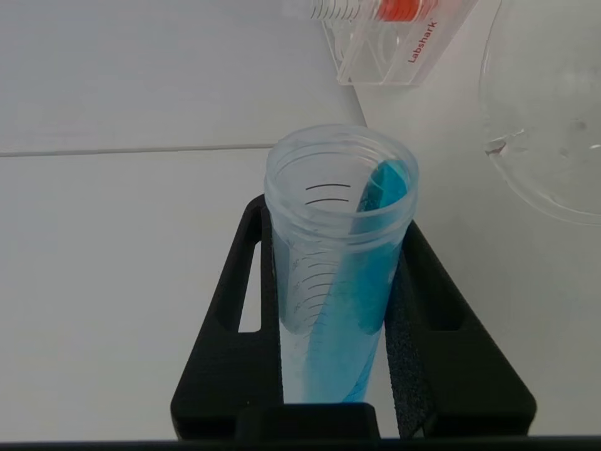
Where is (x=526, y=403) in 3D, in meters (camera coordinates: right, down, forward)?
(0.036, 0.028, 0.064)

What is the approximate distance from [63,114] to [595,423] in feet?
1.489

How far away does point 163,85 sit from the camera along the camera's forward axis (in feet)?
1.308

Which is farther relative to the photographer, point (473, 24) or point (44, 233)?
point (44, 233)

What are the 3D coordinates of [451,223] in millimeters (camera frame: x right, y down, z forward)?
(126, -2, 339)

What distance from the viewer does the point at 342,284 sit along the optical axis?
10.0 centimetres

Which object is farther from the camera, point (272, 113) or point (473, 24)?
point (272, 113)

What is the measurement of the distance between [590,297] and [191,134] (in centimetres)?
33.5

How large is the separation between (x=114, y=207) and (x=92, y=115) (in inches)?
3.76

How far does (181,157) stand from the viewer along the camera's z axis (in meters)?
0.372

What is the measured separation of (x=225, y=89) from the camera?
0.418 meters

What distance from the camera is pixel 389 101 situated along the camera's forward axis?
37.8 cm

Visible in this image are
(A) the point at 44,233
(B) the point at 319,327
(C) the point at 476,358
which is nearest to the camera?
(C) the point at 476,358

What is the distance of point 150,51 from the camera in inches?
16.20

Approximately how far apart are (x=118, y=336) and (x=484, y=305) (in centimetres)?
27.9

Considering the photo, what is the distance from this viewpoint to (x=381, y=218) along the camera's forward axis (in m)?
0.093

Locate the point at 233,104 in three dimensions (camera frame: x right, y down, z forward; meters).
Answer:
(-0.069, -0.125, 0.413)

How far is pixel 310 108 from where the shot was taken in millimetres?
439

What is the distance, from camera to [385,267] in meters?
0.100

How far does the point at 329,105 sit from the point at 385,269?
1.235ft

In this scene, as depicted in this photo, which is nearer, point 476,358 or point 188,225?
point 476,358

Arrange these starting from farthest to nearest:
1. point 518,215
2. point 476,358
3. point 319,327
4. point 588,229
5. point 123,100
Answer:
point 123,100 → point 518,215 → point 588,229 → point 319,327 → point 476,358

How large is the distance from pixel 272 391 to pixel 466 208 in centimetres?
28.6
